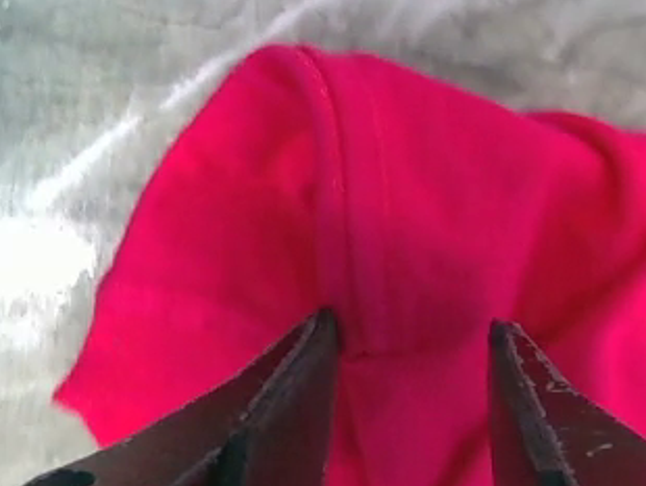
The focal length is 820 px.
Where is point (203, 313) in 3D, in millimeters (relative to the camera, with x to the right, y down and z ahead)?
(-21, 13, 151)

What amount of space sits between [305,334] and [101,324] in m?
0.042

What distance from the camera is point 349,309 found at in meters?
0.148

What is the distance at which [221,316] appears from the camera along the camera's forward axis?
15.1 centimetres

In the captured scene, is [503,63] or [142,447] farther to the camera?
[503,63]

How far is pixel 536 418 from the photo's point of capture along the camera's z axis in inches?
3.71

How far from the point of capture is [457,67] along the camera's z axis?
157 millimetres

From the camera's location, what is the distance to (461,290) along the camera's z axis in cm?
15.1

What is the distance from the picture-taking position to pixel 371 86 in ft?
0.446

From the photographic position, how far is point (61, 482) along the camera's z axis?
0.257 ft

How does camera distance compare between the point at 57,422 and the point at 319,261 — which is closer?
the point at 319,261

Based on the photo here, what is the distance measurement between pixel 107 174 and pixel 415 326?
63 mm

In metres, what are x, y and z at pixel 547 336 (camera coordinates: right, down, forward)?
(0.045, 0.019, 0.159)

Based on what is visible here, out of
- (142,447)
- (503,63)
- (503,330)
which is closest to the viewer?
(142,447)

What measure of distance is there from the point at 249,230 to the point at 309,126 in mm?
22

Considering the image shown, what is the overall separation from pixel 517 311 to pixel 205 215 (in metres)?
0.062

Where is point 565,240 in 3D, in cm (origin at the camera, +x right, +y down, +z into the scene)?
(4.7, 0.0, 15.2)

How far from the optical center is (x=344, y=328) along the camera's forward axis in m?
0.149

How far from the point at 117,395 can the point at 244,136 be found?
0.054m

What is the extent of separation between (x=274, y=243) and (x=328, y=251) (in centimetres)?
1.0

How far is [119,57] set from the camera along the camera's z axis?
0.150 meters

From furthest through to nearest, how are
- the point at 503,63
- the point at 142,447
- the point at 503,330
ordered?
the point at 503,63 → the point at 503,330 → the point at 142,447
